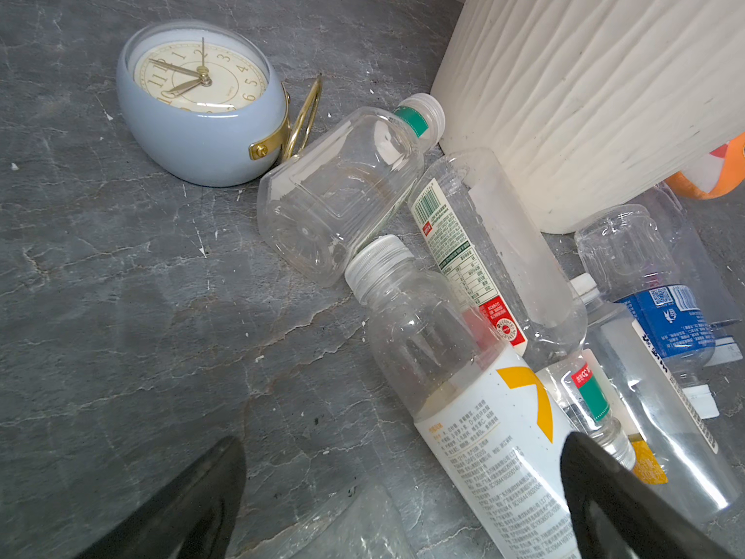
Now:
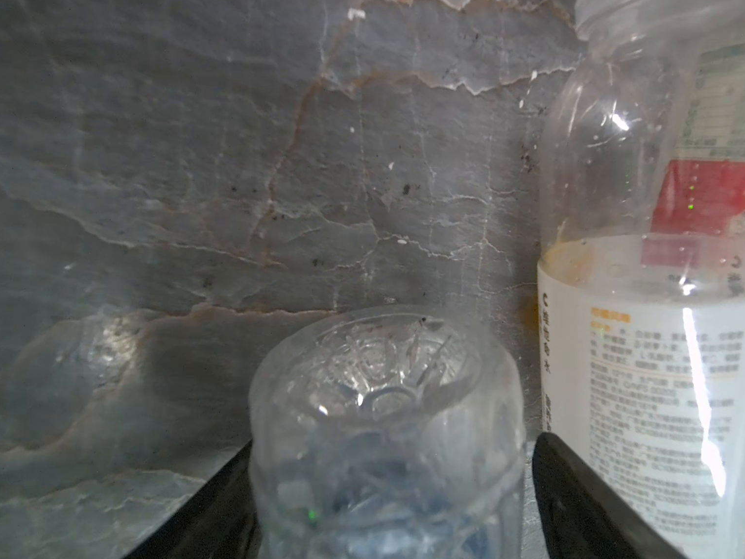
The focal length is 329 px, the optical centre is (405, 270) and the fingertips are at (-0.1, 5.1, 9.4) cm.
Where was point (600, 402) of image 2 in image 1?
[469, 483]
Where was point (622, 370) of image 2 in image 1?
[459, 454]
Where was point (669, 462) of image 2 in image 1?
[517, 495]
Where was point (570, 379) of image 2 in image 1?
[454, 478]
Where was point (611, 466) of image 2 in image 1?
[503, 523]
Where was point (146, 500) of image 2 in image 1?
out of view
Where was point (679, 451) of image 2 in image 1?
[514, 484]
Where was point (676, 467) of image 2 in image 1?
[522, 496]
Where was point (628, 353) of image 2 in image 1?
[454, 443]
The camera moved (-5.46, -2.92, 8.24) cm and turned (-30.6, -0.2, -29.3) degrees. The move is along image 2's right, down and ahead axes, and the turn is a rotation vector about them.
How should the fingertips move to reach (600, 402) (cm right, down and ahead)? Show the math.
In image 1: (469, 483)
Lens distortion: small
Without the rotation = (469, 483) rotated by (30.6, 0.2, 29.3) degrees = (406, 293)
Shift in x = 406 − 600 = -194 px
Pixels from centre = 406 − 405 = 1 px
Depth = (focal length × move right − pixels from centre × move ahead) / shift = (329 × (-5.46) − 1 × 8.24) / (-194) = (-1796.34 − 8.24) / (-194) = -1804.58 / (-194) = 9.3 cm
Right of the camera ≈ 5.5 cm
Down from the camera ≈ 3.5 cm
From the fingertips = (right, down, depth) − fingertips = (5.5, 3.5, 9.3) − (-0.1, 5.1, 9.4) = (5.6, -1.6, -0.1) cm
Is that point where the fingertips would close? no
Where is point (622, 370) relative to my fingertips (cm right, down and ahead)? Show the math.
In image 1: (459, 454)
Lens distortion: small
Without the rotation = (459, 454) rotated by (30.6, 0.2, 29.3) degrees = (410, 271)
Shift in x = 410 − 622 = -212 px
Pixels from centre = 410 − 405 = 5 px
Depth = (focal length × move right − pixels from centre × move ahead) / shift = (329 × (-5.46) − 5 × 8.24) / (-212) = (-1796.34 − 41.2) / (-212) = -1837.54 / (-212) = 8.7 cm
Right of the camera = (x − centre x) × depth / focal length = (622 − 405) × 8.7 / 329 = 5.7 cm
Down from the camera = (y − centre y) × depth / focal length = (370 − 270) × 8.7 / 329 = 2.6 cm
From the fingertips = (right, down, depth) − fingertips = (5.7, 2.6, 8.7) − (-0.1, 5.1, 9.4) = (5.8, -2.5, -0.7) cm
Is that point where the fingertips would close? no
